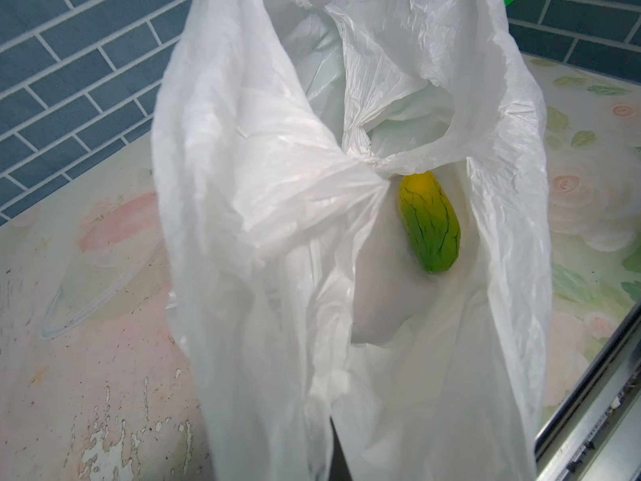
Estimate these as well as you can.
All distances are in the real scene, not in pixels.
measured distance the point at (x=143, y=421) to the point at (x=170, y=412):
3.1cm.
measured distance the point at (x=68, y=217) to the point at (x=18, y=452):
32.0cm.
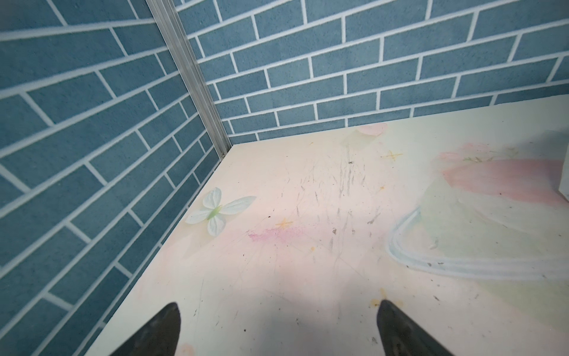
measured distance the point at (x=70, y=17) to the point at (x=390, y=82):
49.0cm.
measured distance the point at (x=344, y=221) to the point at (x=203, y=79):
39.3cm.
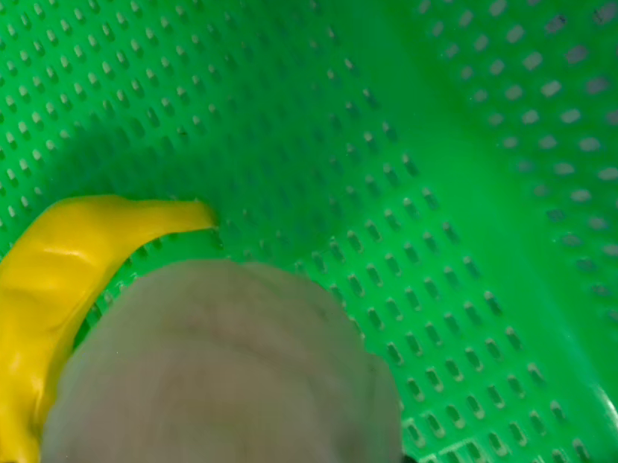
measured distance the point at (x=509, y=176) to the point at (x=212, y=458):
12.2cm.
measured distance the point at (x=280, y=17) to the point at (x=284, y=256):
7.7cm.
